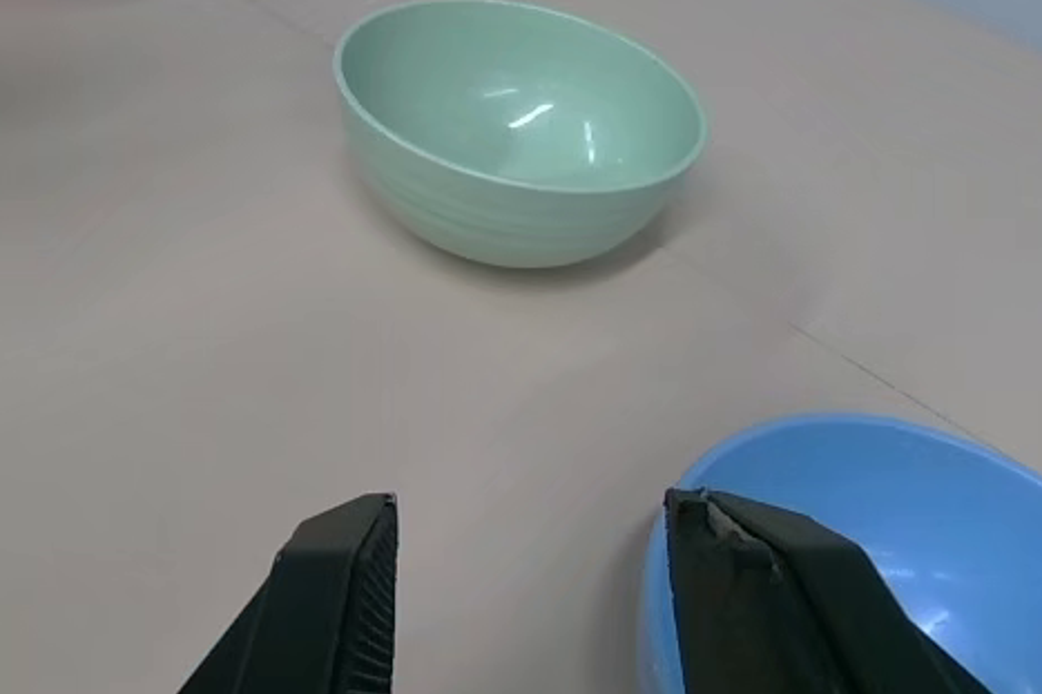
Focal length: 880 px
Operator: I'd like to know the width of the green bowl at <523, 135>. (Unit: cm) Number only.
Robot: 12.3
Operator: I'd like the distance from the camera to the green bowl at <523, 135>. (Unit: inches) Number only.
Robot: 13.6
